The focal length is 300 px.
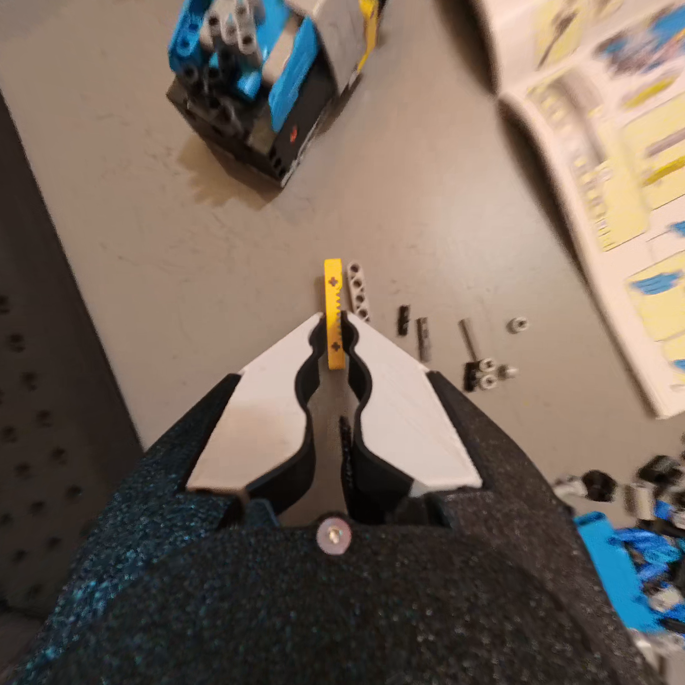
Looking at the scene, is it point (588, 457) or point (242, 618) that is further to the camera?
point (588, 457)

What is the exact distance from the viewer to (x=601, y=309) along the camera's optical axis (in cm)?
15.8

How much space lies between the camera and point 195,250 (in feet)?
0.561

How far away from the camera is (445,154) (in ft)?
0.529

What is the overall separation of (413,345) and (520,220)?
0.282 ft

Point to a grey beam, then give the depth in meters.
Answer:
(357, 290), 0.159 meters

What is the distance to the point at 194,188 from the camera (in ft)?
0.559

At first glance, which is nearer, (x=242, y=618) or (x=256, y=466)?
(x=242, y=618)

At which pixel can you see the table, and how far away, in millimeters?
(425, 220), 163 millimeters

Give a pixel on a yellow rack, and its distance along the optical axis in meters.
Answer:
(333, 313), 0.151 meters

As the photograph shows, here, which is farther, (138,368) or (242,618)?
(138,368)

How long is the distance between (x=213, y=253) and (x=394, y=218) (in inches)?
4.10

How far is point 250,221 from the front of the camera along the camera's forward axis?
0.554 ft

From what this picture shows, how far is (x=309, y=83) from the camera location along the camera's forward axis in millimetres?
135

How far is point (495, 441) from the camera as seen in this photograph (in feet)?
0.240

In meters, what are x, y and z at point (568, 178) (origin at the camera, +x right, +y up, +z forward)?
(0.110, 0.080, 0.147)

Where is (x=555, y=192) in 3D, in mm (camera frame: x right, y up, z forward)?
(111, 79, 158)

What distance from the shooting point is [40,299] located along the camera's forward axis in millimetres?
158

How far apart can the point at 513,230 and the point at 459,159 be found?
4.8 centimetres

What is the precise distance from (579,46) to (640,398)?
180 mm
